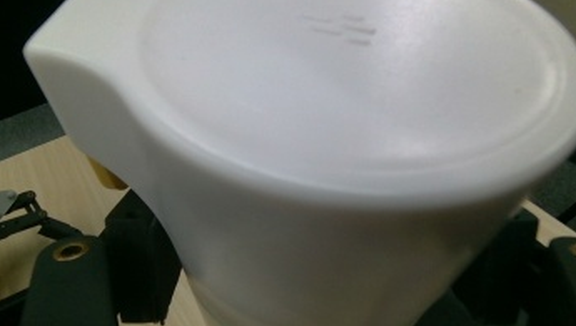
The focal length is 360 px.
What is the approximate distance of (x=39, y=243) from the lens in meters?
0.35

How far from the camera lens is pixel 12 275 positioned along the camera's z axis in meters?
0.33

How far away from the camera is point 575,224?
1.26 meters

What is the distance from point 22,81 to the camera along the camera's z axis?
1.07 meters

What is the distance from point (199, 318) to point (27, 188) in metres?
0.27

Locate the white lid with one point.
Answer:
(334, 104)

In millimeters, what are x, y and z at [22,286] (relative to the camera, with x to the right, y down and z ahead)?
(-245, 114, 322)

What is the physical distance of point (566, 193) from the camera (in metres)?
1.31

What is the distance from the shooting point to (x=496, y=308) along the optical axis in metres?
0.08

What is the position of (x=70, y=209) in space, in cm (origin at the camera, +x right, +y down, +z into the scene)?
(-24.2, 5.2, 39.1)

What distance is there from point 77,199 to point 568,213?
143.0 centimetres

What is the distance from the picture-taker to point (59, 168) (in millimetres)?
427

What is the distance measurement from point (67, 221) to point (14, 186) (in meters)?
0.09

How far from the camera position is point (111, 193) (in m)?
0.41
